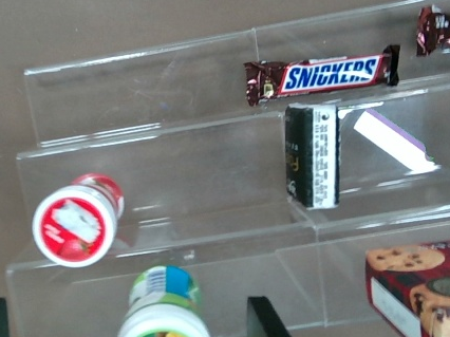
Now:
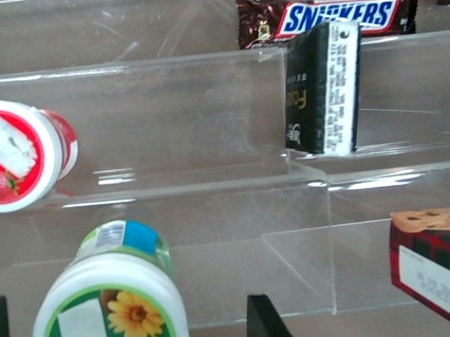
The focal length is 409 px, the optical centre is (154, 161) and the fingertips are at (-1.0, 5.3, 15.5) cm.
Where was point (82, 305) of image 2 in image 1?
out of view
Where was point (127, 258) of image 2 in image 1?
[170, 308]
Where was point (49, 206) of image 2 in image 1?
[109, 256]
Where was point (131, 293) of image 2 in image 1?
[175, 334]
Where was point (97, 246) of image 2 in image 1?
[148, 292]
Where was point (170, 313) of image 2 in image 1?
out of view
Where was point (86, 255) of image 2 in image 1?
[141, 302]
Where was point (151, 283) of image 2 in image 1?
[187, 326]
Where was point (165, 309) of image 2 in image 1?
out of view
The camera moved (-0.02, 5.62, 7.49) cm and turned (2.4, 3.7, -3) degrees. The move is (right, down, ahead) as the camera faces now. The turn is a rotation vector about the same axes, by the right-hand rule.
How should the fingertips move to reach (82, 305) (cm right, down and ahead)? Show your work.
In image 1: out of view, so can't triangulate
Depth ≈ 13.6 cm
Right of the camera = (x − centre x) × depth / focal length = (82 − 154) × 13.6 / 409 = -2.4 cm
Down from the camera = (y − centre y) × depth / focal length = (305 − 161) × 13.6 / 409 = 4.8 cm
From the fingertips = (right, down, depth) − fingertips = (-2.4, 4.8, 13.6) − (-1.0, 5.3, 15.5) = (-1.4, -0.5, -1.9) cm
Between the fingers? yes
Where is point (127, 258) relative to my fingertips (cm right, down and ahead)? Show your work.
In image 1: (170, 308)
Lens distortion: small
With the camera's turn undone = (170, 308) rotated by (-2.4, -3.7, 3) degrees = (135, 328)
Disparity in y = 328 − 258 = 70 px
Pixels from centre = 328 − 161 = 167 px
Depth = (focal length × move down − pixels from centre × move ahead) / disparity = (409 × 5.62 − 167 × 7.49) / 70 = (2298.58 − 1250.83) / 70 = 1047.75 / 70 = 15.0 cm
Right of the camera = (x − centre x) × depth / focal length = (127 − 154) × 15.0 / 409 = -1.0 cm
Down from the camera = (y − centre y) × depth / focal length = (258 − 161) × 15.0 / 409 = 3.6 cm
From the fingertips = (right, down, depth) − fingertips = (-1.0, 3.6, 15.0) − (-1.0, 5.3, 15.5) = (0.0, -1.7, -0.5) cm
Between the fingers? no
